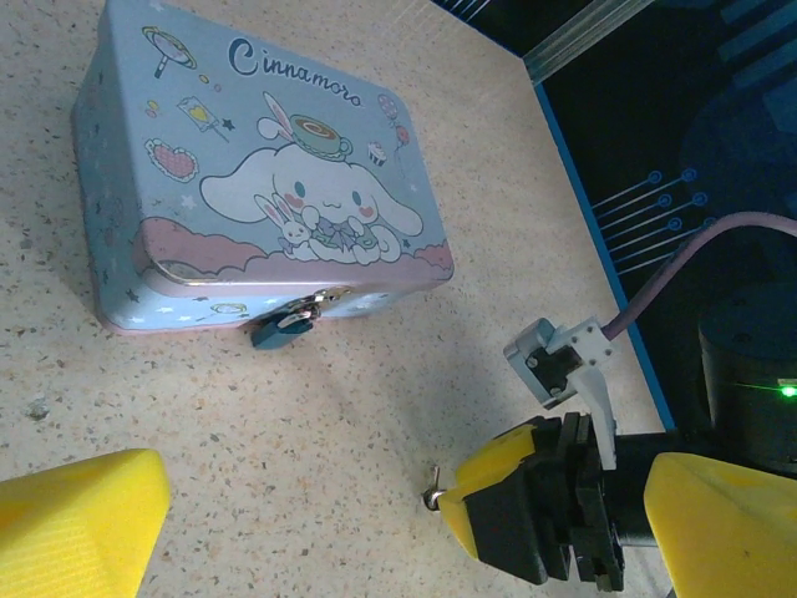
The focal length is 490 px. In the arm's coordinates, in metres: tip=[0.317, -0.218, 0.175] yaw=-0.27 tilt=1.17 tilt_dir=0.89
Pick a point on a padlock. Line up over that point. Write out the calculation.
Padlock: at (282, 328)
Where the gripper would land: (130, 527)
Gap right in the picture: about 0.038 m
Gap up in the picture: about 0.094 m
Picture right, in the arm's axes = (cos(yaw), sin(yaw)) = (cos(-0.27), sin(-0.27)) = (0.964, -0.267)
Picture up, in the arm's axes = (-sin(yaw), cos(yaw)) = (0.267, 0.964)
Move = gap right * picture right + gap up * picture up = 0.038 * (0.964, -0.267) + 0.094 * (0.267, 0.964) = (0.062, 0.080) m
Target = tip + move = (0.317, -0.218) + (0.062, 0.080) = (0.379, -0.138) m
Length of the move = sqrt(0.062^2 + 0.080^2) = 0.101 m
Already lined up (within 0.02 m)? 0.101 >= 0.02, so no
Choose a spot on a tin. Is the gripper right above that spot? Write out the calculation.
Tin: at (262, 162)
Where the gripper would land: (130, 527)
Gap right in the picture: about -0.010 m (as if seen from straight overhead; perspective puts the point's pixel right of the landing spot)
Gap up in the picture: about 0.140 m
Picture right, in the arm's axes = (cos(yaw), sin(yaw)) = (cos(-0.27), sin(-0.27)) = (0.964, -0.267)
Picture up, in the arm's axes = (-sin(yaw), cos(yaw)) = (0.267, 0.964)
Move = gap right * picture right + gap up * picture up = -0.010 * (0.964, -0.267) + 0.140 * (0.267, 0.964) = (0.028, 0.138) m
Target = tip + move = (0.317, -0.218) + (0.028, 0.138) = (0.345, -0.080) m
Length of the move = sqrt(0.028^2 + 0.138^2) = 0.141 m
Lined up (within 0.02 m)? 0.141 >= 0.02, so no
